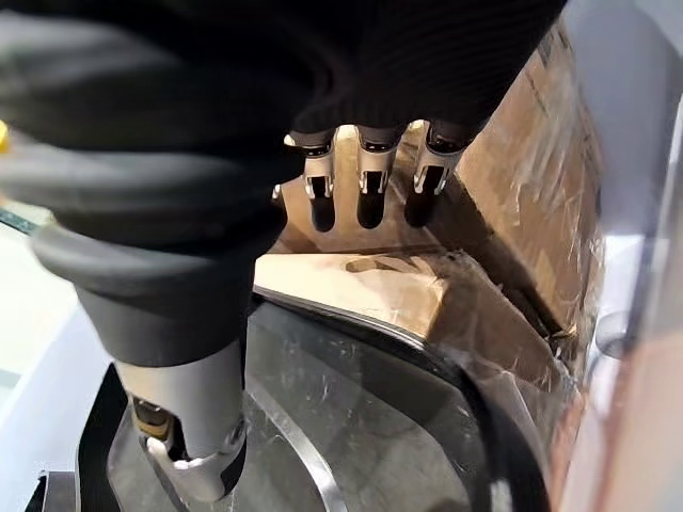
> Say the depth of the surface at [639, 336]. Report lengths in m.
0.374 m
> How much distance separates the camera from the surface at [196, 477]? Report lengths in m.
0.092 m
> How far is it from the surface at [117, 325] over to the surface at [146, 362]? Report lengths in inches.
0.4 in
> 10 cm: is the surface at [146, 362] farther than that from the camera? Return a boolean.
False
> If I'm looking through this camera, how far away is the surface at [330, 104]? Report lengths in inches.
3.0 in
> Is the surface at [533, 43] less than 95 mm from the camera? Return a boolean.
True
